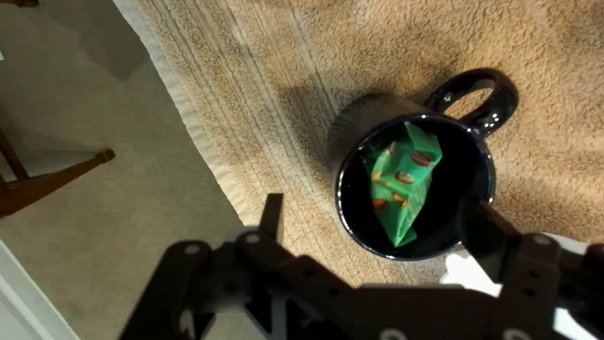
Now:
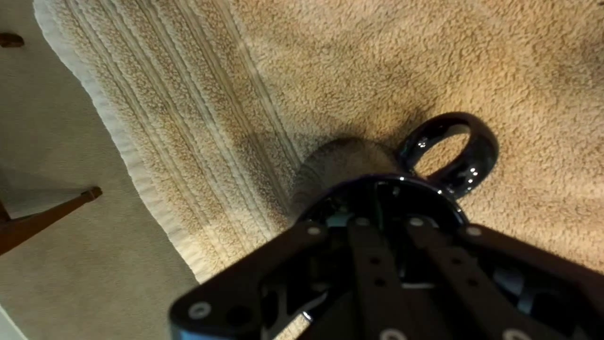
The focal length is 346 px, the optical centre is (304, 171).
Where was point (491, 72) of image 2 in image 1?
[511, 30]
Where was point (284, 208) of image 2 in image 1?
[319, 155]
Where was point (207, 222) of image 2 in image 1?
[251, 166]
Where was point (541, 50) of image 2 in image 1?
[554, 12]
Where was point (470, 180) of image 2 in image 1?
[491, 125]
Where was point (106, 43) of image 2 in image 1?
[167, 1]
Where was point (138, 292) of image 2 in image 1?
[151, 250]
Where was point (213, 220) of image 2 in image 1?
[256, 165]
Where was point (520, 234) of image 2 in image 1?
[528, 181]
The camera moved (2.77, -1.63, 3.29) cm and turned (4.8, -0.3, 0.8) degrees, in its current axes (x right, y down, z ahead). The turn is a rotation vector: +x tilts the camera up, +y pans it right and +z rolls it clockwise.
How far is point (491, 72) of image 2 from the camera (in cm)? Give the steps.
Match in image 1: (511, 30)
Lens distortion: small
Corrected for the turn = (511, 30) rotated by (-4.8, 0.3, -0.8) degrees = (505, 60)
Disparity in x = 505 - 491 = 14 px
Pixels from centre = 505 - 304 = 201 px
Depth = (focal length * move right - pixels from centre * move ahead) / disparity = (346 * 2.77 - 201 * 3.29) / 14 = (958.42 - 661.29) / 14 = 297.13 / 14 = 21.2 cm
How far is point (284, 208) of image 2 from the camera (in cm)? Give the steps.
Match in image 1: (319, 155)
Lens distortion: small
Corrected for the turn = (319, 155) rotated by (-4.8, 0.3, -0.8) degrees = (321, 184)
Disparity in x = 321 - 284 = 37 px
Pixels from centre = 321 - 304 = 17 px
Depth = (focal length * move right - pixels from centre * move ahead) / disparity = (346 * 2.77 - 17 * 3.29) / 37 = (958.42 - 55.93) / 37 = 902.49 / 37 = 24.4 cm
